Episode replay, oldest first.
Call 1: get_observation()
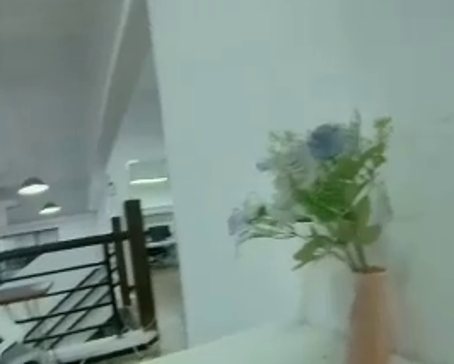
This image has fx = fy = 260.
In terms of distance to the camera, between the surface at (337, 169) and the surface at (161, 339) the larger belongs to the surface at (161, 339).
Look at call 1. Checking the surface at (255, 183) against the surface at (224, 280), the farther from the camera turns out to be the surface at (224, 280).
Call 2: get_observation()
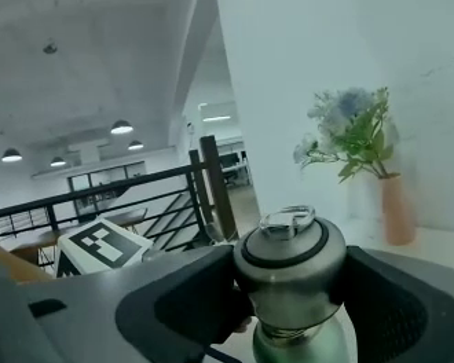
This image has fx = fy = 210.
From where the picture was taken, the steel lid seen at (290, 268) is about seventy-eight millimetres away.
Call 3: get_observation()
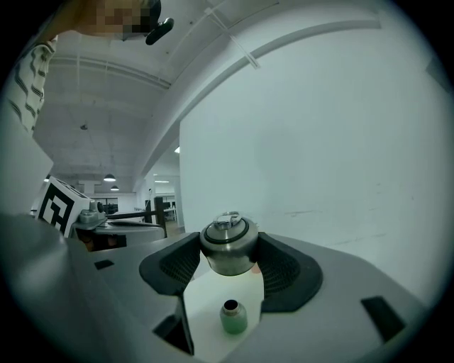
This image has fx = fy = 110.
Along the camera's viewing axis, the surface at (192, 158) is nine hundred thirty-two millimetres out.
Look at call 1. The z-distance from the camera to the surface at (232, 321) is six hundred thirty-nine millimetres.
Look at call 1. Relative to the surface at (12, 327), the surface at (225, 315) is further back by five hundred sixty-four millimetres.
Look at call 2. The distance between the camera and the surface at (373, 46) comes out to two hundred eighty-three millimetres.
